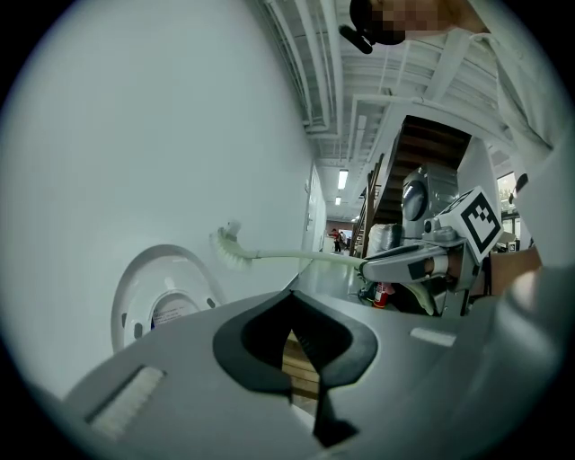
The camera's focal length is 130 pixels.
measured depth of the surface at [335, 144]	2.084 meters
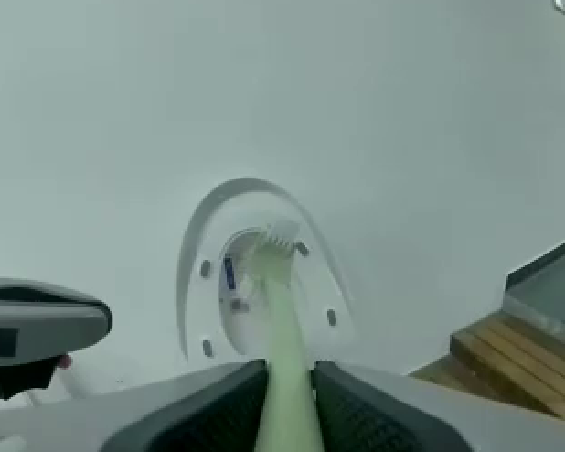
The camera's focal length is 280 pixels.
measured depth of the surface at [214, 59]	0.634 meters
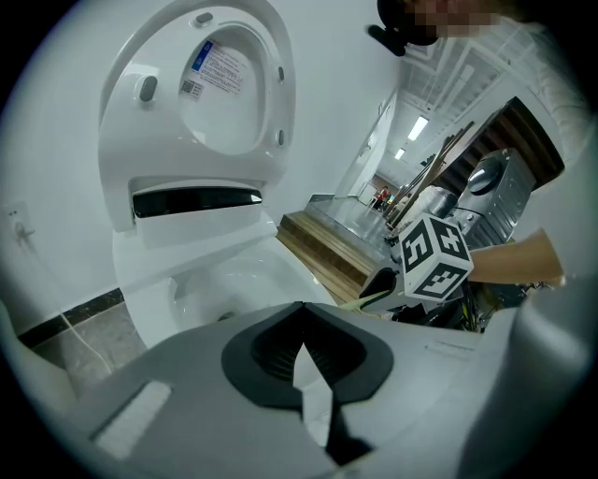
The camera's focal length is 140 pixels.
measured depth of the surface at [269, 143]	0.293 meters
